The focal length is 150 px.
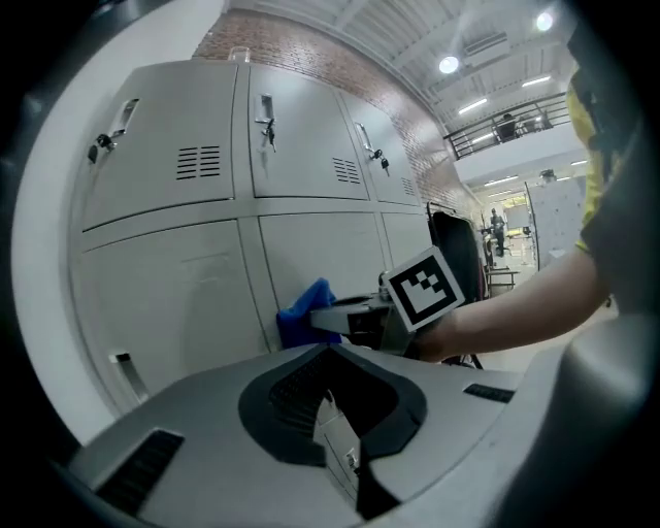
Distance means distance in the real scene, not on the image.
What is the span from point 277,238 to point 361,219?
0.192 meters

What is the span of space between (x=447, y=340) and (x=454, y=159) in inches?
222.09

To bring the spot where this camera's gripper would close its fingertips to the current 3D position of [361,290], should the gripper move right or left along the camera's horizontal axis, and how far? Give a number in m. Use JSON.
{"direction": "right", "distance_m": 0.056}

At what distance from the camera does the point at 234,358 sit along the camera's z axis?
0.600 feet

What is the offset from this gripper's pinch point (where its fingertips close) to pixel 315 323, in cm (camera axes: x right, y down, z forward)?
(-2.9, 2.7, 9.4)

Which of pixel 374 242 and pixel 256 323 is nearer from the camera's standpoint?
pixel 256 323

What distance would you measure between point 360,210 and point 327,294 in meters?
0.213

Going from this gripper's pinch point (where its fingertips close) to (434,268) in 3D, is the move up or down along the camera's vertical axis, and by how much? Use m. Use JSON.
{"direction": "up", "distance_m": 0.049}

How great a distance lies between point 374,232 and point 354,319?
238mm

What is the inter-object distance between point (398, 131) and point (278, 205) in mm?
2133

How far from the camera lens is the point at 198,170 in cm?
17.1

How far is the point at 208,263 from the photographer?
179mm

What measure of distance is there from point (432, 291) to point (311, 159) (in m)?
0.311

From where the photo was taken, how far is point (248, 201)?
0.695 feet

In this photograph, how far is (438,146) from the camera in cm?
248.9

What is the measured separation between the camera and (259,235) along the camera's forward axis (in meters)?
0.219

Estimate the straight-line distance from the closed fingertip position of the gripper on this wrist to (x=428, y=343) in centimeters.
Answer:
12.5

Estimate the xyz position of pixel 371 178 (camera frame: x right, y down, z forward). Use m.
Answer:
(0.108, -0.225, 0.373)

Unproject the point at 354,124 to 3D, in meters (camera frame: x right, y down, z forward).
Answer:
(0.070, -0.415, 0.367)

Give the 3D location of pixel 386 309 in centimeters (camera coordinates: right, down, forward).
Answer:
(6.5, 5.3, 17.2)

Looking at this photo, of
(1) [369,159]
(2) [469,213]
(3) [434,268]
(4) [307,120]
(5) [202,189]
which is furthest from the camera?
(2) [469,213]

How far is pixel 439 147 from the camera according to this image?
2524mm

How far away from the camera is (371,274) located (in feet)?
1.117

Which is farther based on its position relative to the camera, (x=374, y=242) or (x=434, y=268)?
(x=374, y=242)

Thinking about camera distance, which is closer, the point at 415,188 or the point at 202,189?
the point at 202,189

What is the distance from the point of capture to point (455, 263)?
1052mm

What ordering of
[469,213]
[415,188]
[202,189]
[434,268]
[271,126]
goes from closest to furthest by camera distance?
[434,268], [202,189], [271,126], [415,188], [469,213]
